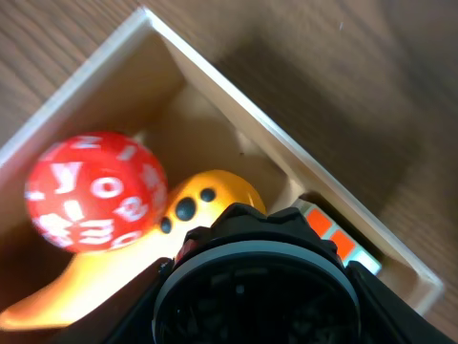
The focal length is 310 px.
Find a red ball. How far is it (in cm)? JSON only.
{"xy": [94, 195], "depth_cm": 13.9}
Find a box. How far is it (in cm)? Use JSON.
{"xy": [146, 91], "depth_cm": 19.4}
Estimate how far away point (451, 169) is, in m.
0.250
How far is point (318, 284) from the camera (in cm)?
7.0
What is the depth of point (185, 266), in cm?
7.2
